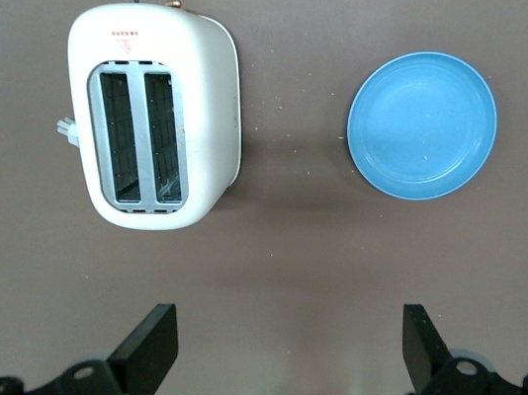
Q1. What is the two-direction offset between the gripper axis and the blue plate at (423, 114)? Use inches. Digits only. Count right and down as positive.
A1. 6.1, -4.0

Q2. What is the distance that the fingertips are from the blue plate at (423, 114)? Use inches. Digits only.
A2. 16.0

